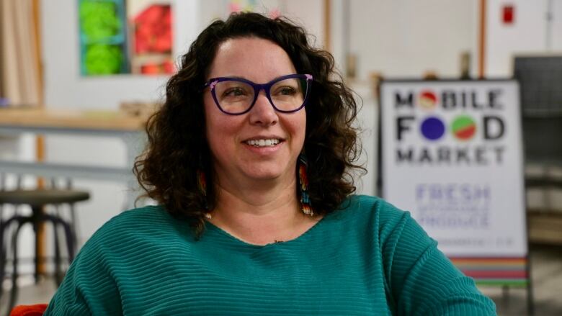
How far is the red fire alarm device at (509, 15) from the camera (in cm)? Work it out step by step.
Edge pixels: (508, 4), (508, 24)
Real size ≈ 15.4 cm
Size in the image = 24 - 4 = 20 px
Focal length ≈ 760 px
Distance = focal length * real size / size in the image = 760 * 15.4 / 20 = 585.2 cm
